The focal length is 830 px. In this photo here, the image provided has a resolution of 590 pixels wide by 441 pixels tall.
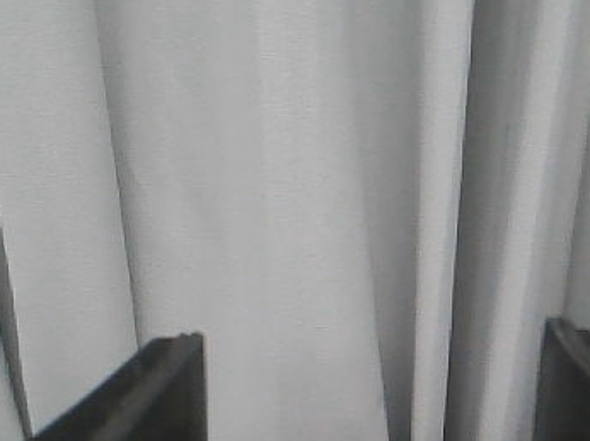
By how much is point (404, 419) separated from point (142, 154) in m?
0.302

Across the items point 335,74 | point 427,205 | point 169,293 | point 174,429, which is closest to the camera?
point 174,429

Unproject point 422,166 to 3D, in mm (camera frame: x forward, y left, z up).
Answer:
(597, -92, 39)

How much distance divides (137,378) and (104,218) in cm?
50.6

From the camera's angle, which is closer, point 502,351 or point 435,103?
point 435,103

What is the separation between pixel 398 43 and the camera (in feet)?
1.898

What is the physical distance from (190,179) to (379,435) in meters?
0.259

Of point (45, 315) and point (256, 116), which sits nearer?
point (256, 116)

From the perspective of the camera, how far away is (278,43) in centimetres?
53.6

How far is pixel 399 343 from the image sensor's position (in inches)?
26.18

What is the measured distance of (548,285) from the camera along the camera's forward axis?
25.90 inches

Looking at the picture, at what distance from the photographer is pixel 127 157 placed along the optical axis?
0.609 m

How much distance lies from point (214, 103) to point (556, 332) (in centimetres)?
49.9

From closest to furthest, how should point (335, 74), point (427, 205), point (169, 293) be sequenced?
point (335, 74), point (427, 205), point (169, 293)

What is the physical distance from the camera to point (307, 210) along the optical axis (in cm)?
59.2

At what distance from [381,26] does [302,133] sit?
9.5cm

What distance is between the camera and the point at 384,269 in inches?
25.33

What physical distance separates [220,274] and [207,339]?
0.182ft

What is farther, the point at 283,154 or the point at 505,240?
the point at 505,240

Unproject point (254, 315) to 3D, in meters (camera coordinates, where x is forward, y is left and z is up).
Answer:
(0.641, 0.030, -0.072)

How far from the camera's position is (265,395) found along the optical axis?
66.6 cm

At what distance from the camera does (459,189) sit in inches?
23.61

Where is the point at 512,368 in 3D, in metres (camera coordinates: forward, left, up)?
(0.669, -0.176, -0.120)
